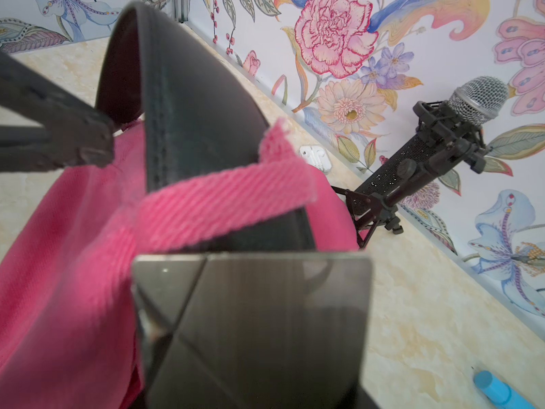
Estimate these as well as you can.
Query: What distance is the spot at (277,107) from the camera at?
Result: ~50.8 cm
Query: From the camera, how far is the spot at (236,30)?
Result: ~54.0 cm
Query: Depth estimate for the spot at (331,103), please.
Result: ~48.1 cm
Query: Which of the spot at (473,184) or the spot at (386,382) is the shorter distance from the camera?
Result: The spot at (386,382)
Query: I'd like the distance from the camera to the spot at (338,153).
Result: ~49.3 cm
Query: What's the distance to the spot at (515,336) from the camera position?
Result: ~41.3 cm
